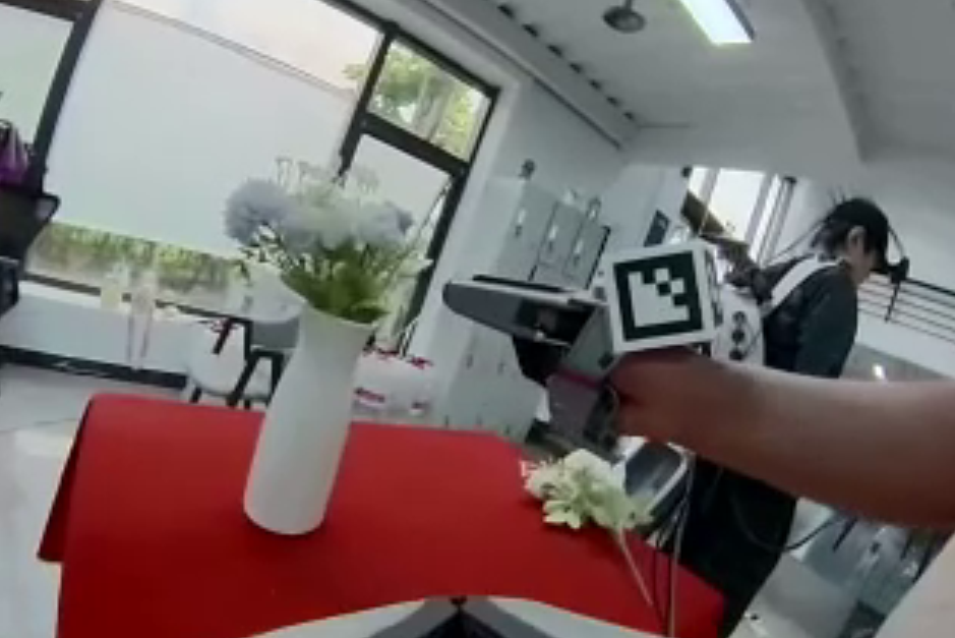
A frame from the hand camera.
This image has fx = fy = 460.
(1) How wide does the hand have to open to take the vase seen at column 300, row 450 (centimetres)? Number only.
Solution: 8.2
